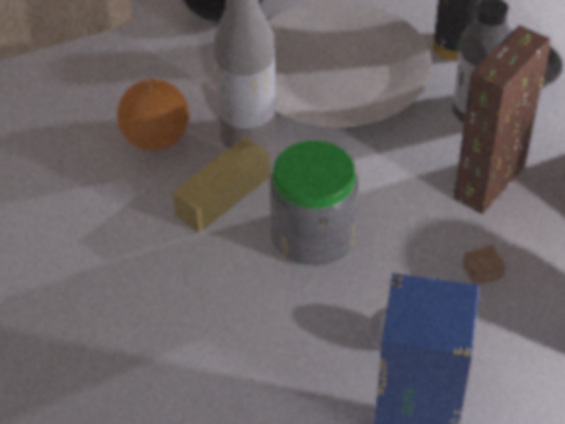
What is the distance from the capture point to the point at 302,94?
138.4 centimetres

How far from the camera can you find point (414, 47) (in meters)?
1.412

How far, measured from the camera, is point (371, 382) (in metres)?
1.148

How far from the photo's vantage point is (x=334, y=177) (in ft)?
3.850

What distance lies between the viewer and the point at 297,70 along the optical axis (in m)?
1.409

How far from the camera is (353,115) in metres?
1.351

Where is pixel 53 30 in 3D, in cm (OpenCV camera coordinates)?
(-26.5, -21.1, 143.2)

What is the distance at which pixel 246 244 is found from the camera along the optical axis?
1253 millimetres

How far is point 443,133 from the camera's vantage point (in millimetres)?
1349

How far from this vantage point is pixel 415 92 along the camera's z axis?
1.362 m

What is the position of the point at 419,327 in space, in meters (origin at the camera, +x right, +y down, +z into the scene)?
(0.101, 0.086, 0.942)
